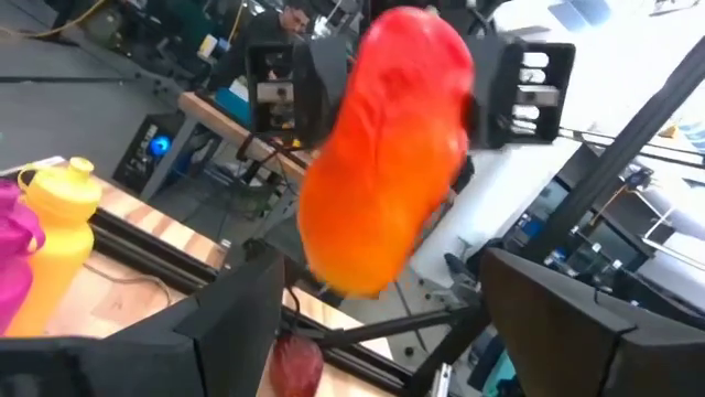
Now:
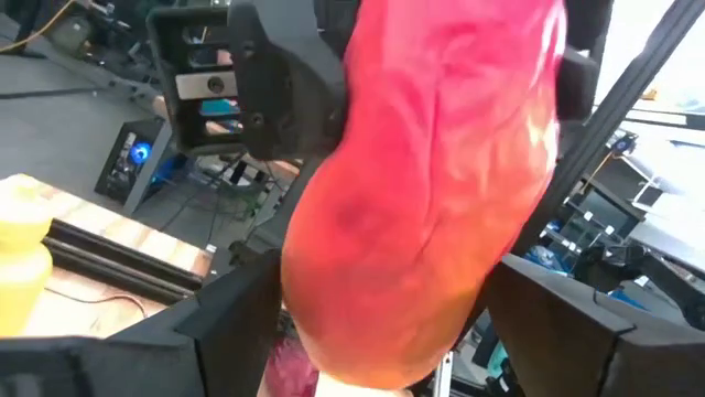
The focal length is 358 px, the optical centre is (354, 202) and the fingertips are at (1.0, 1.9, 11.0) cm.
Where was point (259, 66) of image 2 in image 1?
[308, 84]
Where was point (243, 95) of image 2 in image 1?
[298, 102]
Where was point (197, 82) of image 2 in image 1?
[271, 89]
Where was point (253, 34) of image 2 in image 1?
[307, 63]
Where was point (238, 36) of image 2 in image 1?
[298, 64]
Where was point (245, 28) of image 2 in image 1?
[302, 58]
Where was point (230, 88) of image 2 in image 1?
[290, 96]
